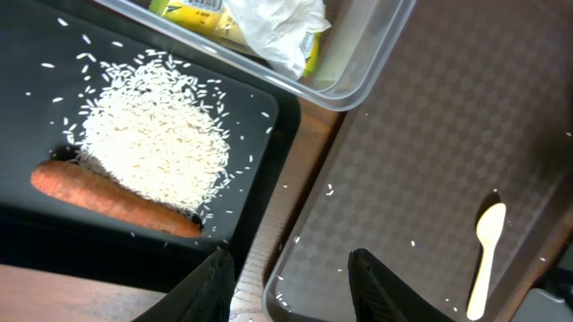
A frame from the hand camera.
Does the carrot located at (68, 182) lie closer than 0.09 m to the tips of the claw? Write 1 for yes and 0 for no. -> 0
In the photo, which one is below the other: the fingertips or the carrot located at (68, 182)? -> The fingertips appear below the carrot located at (68, 182) in the photo.
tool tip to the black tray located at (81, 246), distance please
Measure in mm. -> Estimated at 227 mm.
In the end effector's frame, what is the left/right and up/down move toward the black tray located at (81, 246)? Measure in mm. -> It's 172 mm left and 96 mm down in the gripper's frame.
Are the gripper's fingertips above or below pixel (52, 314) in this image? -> The gripper's fingertips appear above pixel (52, 314) in the image.
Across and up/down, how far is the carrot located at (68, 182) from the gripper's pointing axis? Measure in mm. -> To line the gripper up with the carrot located at (68, 182) in its own frame, it should move 158 mm left and 33 mm down.
